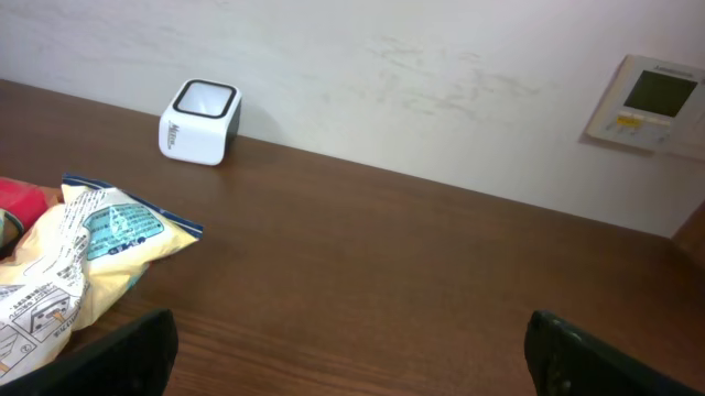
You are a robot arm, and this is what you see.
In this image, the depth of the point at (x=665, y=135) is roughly 21.6 inches.
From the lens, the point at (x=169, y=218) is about 11.7 inches away.
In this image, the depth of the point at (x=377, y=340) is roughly 12.2 inches.
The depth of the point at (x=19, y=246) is 10.3 inches.
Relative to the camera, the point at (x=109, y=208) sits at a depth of 10.6 inches.
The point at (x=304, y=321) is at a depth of 12.2 inches.
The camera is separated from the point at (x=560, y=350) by 3.2 inches.
